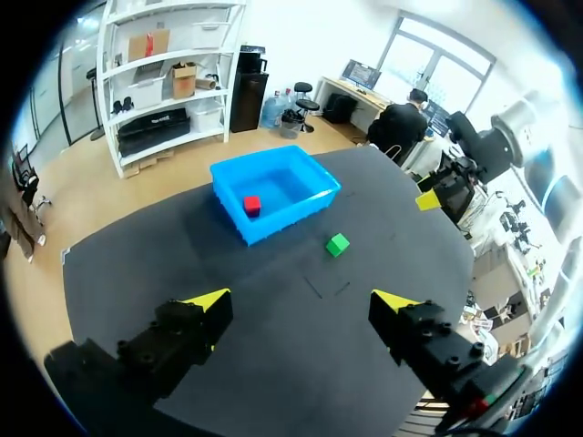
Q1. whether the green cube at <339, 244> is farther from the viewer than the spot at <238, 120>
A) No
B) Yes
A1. A

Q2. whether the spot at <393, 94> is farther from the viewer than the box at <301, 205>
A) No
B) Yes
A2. B

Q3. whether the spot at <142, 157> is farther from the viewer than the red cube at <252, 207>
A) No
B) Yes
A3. B

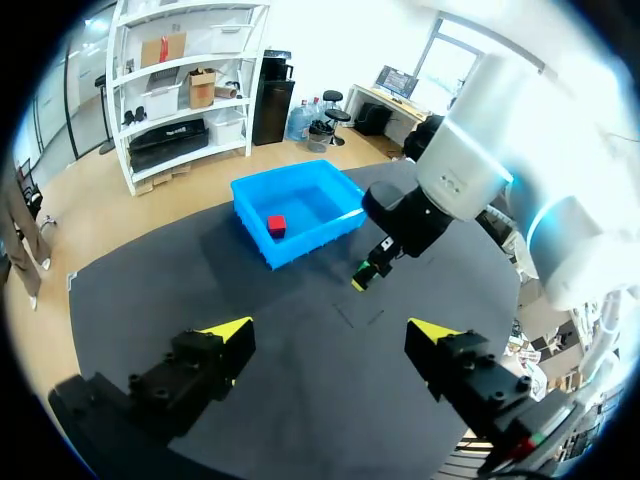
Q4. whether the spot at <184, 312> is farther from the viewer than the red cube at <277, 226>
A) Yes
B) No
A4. B

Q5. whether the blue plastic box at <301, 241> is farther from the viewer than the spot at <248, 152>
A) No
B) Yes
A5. A

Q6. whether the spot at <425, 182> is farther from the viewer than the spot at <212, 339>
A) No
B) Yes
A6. B

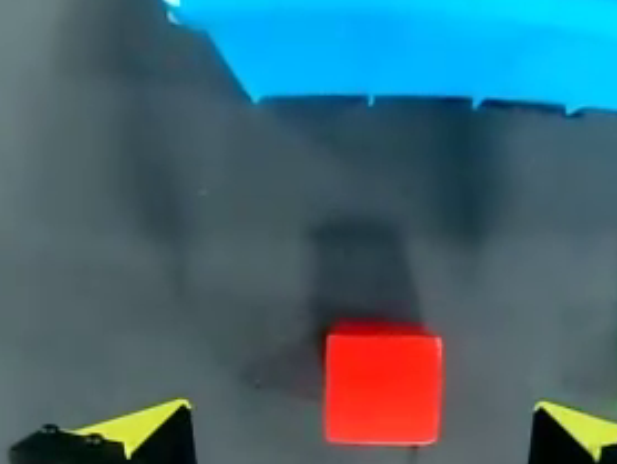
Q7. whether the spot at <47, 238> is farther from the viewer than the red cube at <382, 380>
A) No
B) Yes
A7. B

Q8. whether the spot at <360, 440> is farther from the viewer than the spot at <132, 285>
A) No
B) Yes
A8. A

